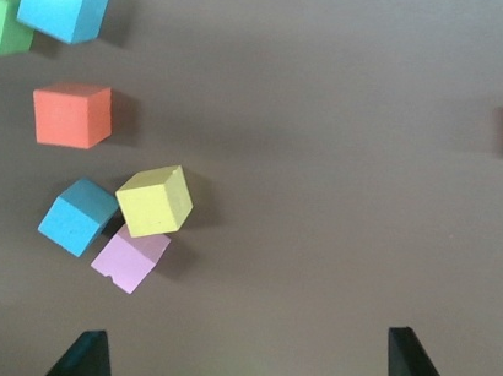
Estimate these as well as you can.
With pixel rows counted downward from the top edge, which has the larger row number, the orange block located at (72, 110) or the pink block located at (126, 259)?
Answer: the pink block
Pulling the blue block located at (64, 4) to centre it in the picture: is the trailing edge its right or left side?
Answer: left
